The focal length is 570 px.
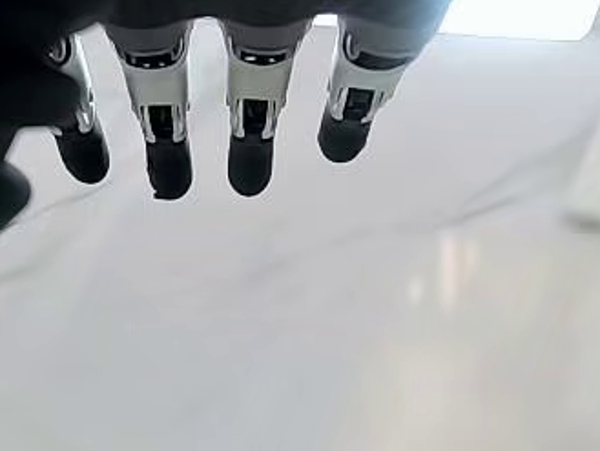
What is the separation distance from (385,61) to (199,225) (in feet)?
2.462

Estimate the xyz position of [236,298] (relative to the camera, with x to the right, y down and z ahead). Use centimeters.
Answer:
(-9.0, 10.4, 79.6)

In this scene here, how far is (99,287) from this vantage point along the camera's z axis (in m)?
0.840

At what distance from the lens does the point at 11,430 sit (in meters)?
0.752

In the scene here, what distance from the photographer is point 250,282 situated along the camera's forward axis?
805mm

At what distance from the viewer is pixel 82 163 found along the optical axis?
0.190 meters

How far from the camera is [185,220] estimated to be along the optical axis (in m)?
0.873

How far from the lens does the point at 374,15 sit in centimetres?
8.3

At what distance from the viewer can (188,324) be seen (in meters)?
0.788

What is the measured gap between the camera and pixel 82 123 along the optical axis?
15.1cm

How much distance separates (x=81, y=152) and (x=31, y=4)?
0.143 meters

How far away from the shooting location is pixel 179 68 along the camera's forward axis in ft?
0.393

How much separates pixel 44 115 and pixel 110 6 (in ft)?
0.044

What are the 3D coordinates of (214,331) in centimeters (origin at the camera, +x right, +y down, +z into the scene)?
(-11.9, 14.9, 77.8)

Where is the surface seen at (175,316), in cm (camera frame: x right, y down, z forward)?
(-17.8, 13.2, 79.7)
